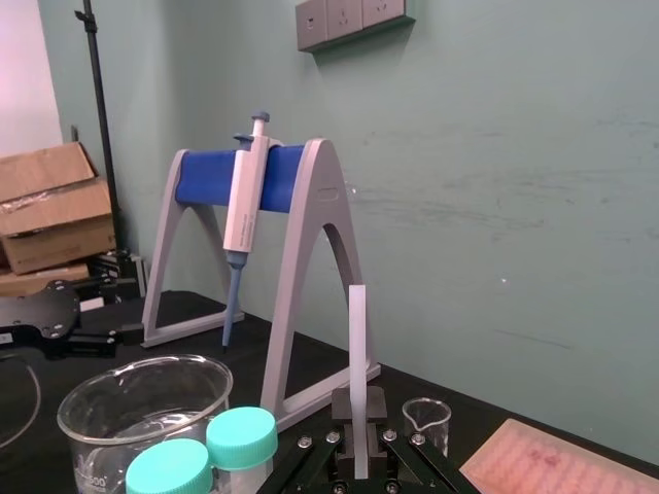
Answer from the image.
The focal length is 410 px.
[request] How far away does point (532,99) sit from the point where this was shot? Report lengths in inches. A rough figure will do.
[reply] 23 inches.
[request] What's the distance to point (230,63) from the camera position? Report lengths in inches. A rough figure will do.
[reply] 41 inches.
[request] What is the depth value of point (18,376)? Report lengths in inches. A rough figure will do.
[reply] 20 inches.
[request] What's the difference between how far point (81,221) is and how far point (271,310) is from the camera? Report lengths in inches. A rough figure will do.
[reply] 20 inches.
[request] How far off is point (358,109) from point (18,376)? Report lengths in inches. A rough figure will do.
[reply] 27 inches.
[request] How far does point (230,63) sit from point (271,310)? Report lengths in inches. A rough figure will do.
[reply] 26 inches.
